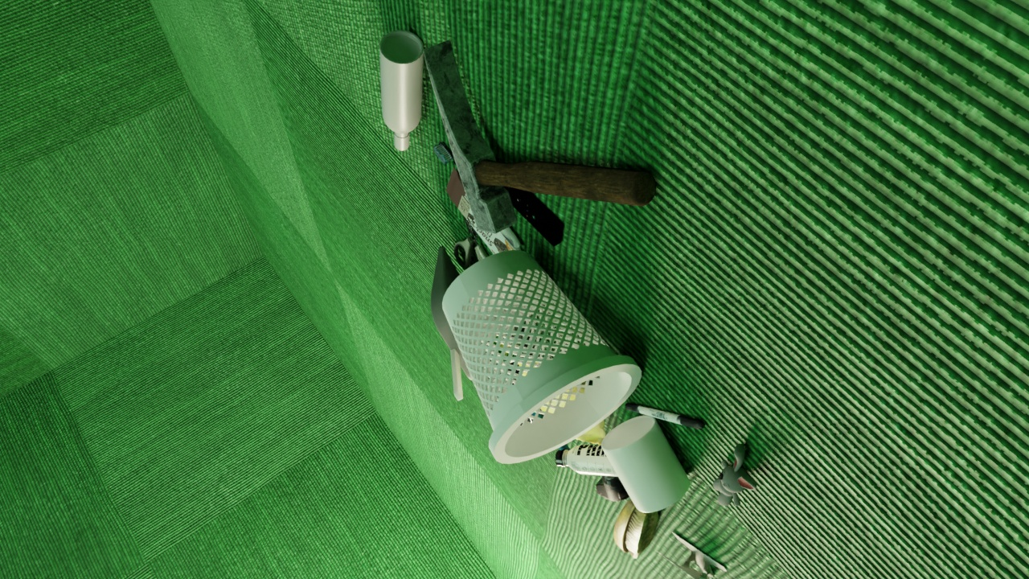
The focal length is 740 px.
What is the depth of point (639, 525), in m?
1.051
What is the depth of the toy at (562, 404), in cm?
103.6
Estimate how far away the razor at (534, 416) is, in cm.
108.1
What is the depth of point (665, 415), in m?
0.859
